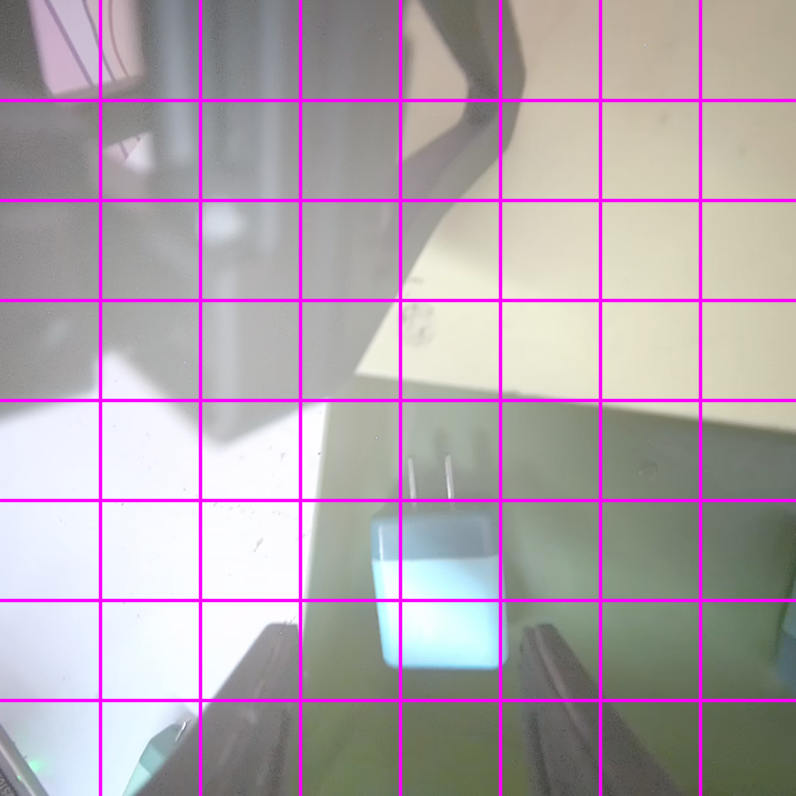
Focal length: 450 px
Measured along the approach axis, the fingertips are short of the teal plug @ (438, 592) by 0.04 m.
